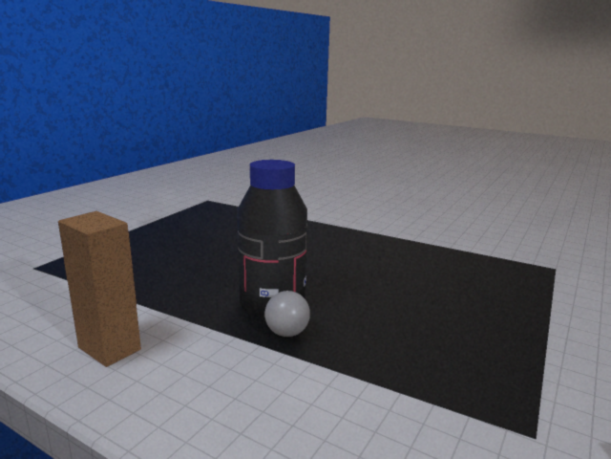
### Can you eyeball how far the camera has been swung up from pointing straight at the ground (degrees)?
70 degrees.

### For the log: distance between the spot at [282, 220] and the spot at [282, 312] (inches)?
2.3 inches.

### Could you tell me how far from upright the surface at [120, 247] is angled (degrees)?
0 degrees.

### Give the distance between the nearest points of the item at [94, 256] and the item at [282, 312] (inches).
3.0 inches.

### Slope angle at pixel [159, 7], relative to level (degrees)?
90 degrees.

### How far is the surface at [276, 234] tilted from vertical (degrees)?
1 degree.

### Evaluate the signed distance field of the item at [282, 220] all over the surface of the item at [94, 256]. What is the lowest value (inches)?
3.0 inches.

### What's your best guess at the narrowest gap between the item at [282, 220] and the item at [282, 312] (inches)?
0.3 inches.

